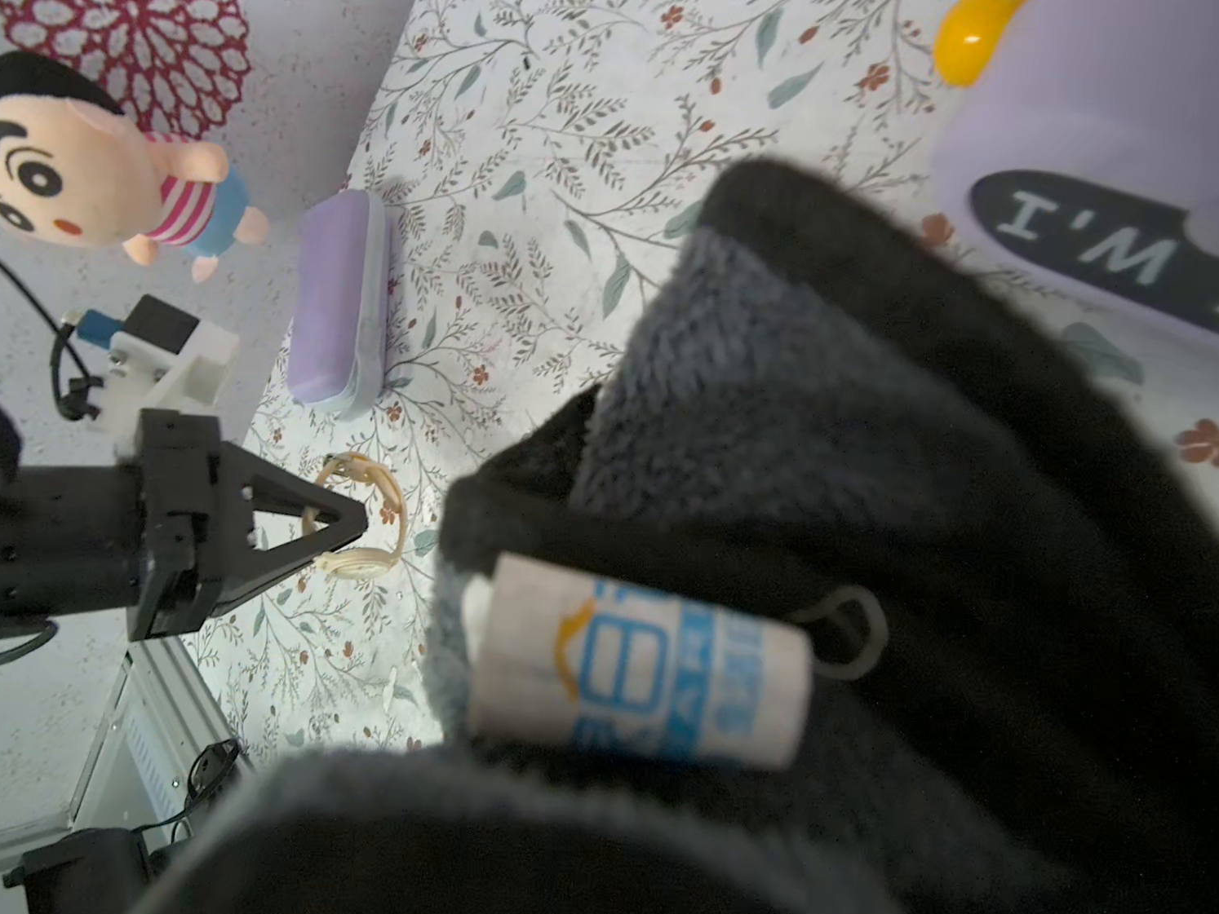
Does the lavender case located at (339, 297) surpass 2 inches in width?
yes
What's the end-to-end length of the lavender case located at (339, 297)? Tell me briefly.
I'd put the lavender case located at (339, 297) at 7 inches.
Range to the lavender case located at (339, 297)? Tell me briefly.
I'd say 17 inches.
